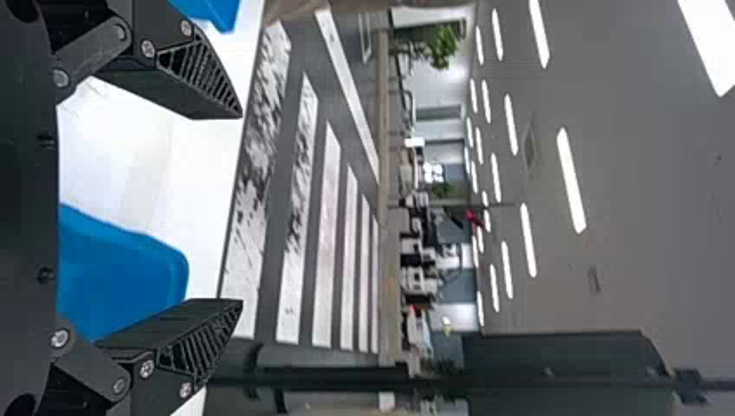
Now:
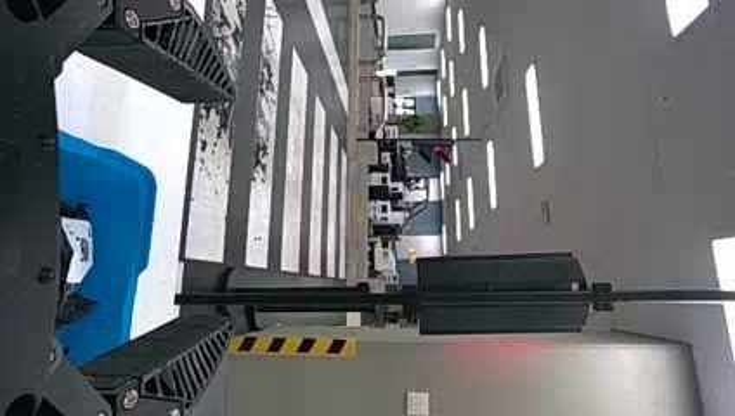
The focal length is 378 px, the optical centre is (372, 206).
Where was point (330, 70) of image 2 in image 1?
[361, 141]
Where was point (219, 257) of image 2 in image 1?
[249, 332]
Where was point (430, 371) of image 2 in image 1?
out of view
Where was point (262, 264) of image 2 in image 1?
[293, 339]
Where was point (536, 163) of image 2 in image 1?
[577, 228]
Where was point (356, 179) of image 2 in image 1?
[387, 247]
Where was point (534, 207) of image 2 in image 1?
[580, 274]
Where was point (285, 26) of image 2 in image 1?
[319, 103]
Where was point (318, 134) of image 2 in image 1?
[350, 203]
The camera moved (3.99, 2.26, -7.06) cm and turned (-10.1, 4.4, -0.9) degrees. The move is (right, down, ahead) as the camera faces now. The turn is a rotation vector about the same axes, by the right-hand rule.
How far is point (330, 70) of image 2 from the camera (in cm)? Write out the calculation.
Same point in image 1: (361, 141)
Lens distortion: small
With the camera's turn undone = (361, 141) rotated by (10.1, -4.4, 0.9) degrees = (332, 68)
Shift in x = 332 - 330 = 2 px, too small to triangulate
Estimated depth ≈ 530.0 cm
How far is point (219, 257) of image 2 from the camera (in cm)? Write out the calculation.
Same point in image 1: (249, 332)
Lens distortion: small
With the camera's turn undone = (249, 332) rotated by (10.1, -4.4, 0.9) degrees = (220, 262)
Shift in y = 262 - 257 = 5 px, too small to triangulate
Estimated depth ≈ 223.5 cm
